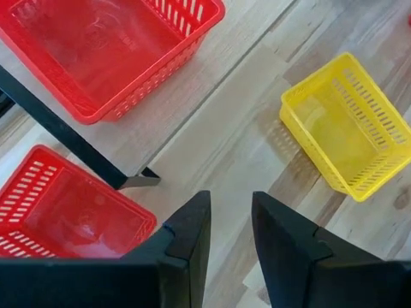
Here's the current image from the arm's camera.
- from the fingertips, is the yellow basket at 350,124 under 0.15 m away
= No.
